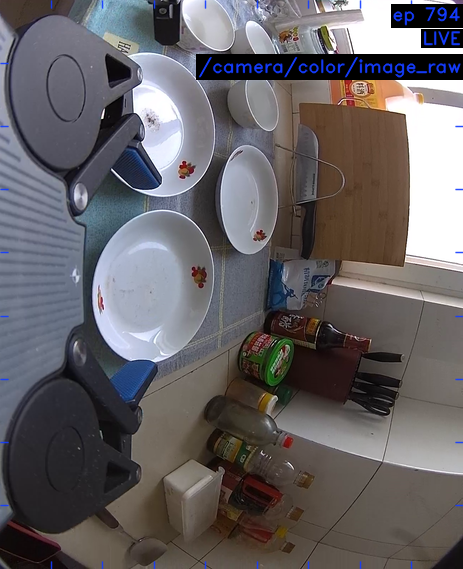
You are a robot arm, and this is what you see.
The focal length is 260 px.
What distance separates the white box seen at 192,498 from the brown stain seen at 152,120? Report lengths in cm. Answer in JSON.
{"estimate_cm": 63.2}

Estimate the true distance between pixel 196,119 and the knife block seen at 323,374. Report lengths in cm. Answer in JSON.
{"estimate_cm": 55.7}

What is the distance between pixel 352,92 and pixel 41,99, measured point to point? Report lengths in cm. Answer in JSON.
{"estimate_cm": 66.8}

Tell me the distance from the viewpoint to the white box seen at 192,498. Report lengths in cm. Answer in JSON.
{"estimate_cm": 37.7}

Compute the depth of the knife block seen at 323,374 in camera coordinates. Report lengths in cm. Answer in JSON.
{"estimate_cm": 53.6}

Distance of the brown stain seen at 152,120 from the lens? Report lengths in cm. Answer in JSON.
{"estimate_cm": 28.5}

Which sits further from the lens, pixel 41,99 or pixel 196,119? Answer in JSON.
{"estimate": "pixel 196,119"}

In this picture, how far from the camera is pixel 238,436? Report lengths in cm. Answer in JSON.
{"estimate_cm": 42.7}

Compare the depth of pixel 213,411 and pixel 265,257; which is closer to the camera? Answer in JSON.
{"estimate": "pixel 213,411"}

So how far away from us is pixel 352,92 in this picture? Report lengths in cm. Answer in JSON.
{"estimate_cm": 45.2}

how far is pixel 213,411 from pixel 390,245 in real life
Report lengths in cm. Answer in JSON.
{"estimate_cm": 50.2}

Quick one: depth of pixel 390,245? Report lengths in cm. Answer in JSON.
{"estimate_cm": 47.9}

